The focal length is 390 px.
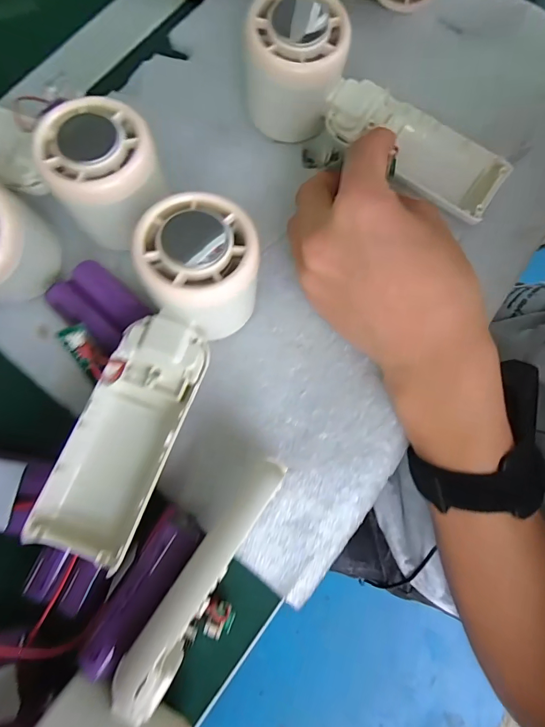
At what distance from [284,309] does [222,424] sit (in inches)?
2.88

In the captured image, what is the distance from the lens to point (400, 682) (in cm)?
80.1

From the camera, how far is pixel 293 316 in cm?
22.1

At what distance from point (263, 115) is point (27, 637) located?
0.307 metres

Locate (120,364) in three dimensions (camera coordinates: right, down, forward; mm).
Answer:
(-72, 0, 183)

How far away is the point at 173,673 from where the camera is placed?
15.5 cm

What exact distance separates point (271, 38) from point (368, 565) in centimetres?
41.9

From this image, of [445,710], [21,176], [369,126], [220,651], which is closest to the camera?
[220,651]

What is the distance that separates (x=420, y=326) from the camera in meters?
0.170

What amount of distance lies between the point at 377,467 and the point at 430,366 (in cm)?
6.3

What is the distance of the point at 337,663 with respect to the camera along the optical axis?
80.8 centimetres

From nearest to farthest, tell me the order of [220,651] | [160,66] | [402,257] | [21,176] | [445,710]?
[402,257] < [220,651] < [21,176] < [160,66] < [445,710]

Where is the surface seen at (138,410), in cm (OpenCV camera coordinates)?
(-6.3, 2.2, 18.3)

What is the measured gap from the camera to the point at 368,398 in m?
0.211

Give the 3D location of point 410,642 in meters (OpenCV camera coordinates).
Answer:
(0.285, 0.578, 0.803)

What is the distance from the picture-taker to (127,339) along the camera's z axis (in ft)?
0.594

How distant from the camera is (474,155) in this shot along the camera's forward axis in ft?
0.751

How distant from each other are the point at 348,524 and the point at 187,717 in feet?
0.359

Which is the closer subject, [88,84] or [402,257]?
[402,257]

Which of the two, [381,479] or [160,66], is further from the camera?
[160,66]

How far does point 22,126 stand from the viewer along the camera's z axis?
221 millimetres

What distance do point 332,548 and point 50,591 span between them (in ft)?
0.446

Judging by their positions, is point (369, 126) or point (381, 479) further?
point (369, 126)
